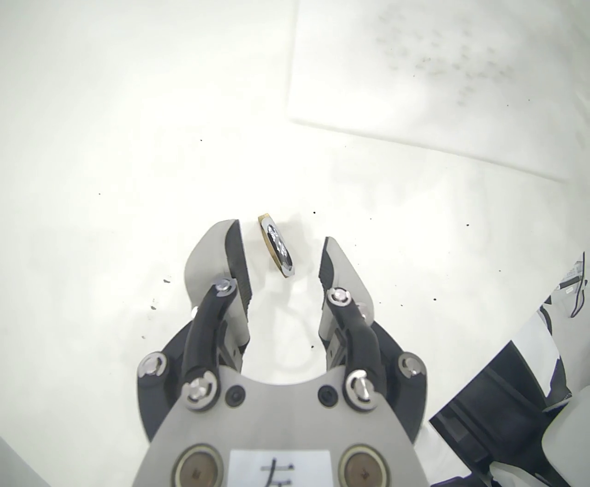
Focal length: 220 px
Next, the distance between pixel (87, 359) and pixel (501, 216). In m, please. Roughly is fine.
approx 0.39 metres

How far is pixel (87, 359) from me, looking through this camera (m)? Roughly is fine.
Depth: 0.17 metres.

Estimate depth: pixel (365, 23). In m, please. Roughly is fine.
Its depth is about 0.17 metres.

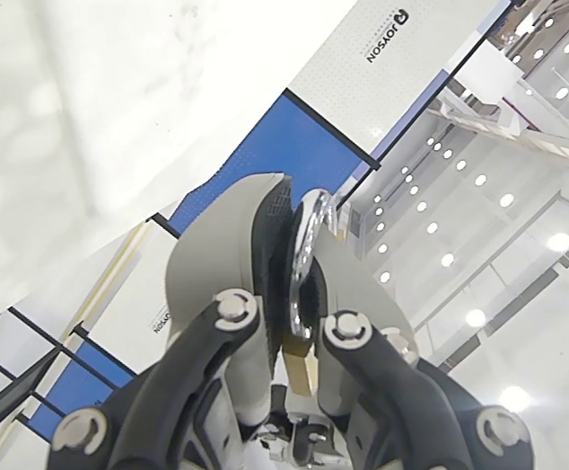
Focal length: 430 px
Next, the distance between pixel (520, 53) and pixel (383, 146). In m, please. Roughly is fine.
approx 10.60 metres

How far is pixel (383, 146) from me, looking through this camera (m)? Roughly is fine.
Depth: 3.24 metres.

Estimate depth: pixel (461, 217). In m, please. Roughly is fine.
Its depth is about 11.19 metres.

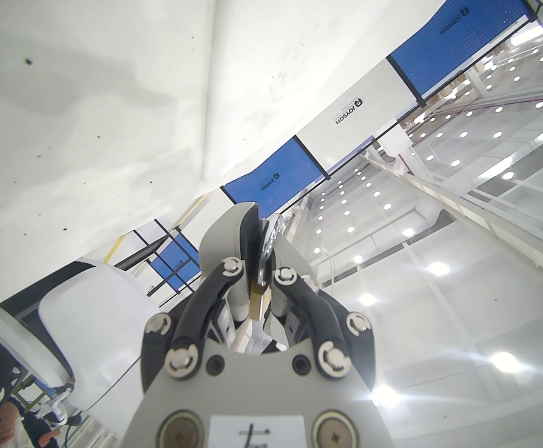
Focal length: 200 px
Next, the distance between pixel (181, 146) and pixel (291, 161). In m, please. Roughly is fine.
approx 3.27 metres

How far is pixel (47, 236) from me, looking through this camera (m)? Roughly is fine.
Depth: 0.13 metres.

Estimate depth: pixel (452, 386). In m, please. Roughly is fine.
Its depth is about 6.23 metres.

